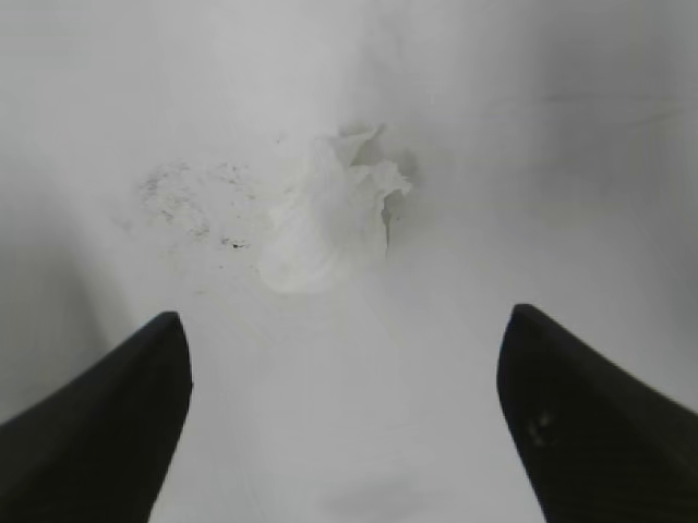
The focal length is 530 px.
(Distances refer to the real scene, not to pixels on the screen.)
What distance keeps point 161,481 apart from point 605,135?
18.9cm

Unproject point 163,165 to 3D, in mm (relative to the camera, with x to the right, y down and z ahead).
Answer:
(-80, -32, 227)

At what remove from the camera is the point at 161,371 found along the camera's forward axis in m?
0.105

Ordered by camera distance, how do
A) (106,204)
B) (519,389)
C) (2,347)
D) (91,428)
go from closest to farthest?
(91,428) → (519,389) → (106,204) → (2,347)

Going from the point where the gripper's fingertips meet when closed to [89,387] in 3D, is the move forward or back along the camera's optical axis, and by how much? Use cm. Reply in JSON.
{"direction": "back", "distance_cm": 3.4}

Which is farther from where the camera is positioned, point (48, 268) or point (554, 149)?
point (48, 268)

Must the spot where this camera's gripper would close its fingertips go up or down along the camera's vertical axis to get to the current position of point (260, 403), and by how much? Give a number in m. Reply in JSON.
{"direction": "down", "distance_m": 0.057}

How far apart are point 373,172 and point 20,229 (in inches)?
6.42

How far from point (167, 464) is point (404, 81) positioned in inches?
6.07

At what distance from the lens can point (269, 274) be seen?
0.770 ft

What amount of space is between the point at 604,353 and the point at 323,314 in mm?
129

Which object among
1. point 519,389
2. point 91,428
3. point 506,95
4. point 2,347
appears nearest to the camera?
point 91,428

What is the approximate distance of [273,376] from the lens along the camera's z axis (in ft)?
0.870

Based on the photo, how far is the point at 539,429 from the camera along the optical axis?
101 mm

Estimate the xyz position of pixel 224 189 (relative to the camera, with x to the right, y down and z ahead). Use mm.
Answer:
(-54, -23, 229)

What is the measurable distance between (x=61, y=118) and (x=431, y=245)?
0.163 m

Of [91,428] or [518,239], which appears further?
[518,239]

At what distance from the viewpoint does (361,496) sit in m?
0.291

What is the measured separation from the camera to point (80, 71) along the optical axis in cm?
21.5

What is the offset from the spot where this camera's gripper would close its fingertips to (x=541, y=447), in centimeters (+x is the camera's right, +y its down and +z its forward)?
(3.7, 1.3, -2.0)

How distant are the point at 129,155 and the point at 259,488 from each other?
0.191 metres

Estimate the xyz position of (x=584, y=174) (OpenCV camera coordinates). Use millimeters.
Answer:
(92, -26, 213)

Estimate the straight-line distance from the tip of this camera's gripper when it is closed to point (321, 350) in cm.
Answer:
13.9

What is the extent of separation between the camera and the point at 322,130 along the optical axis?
216 mm

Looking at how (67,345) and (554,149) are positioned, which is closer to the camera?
(554,149)

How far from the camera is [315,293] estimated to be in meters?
0.239

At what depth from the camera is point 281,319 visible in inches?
9.92
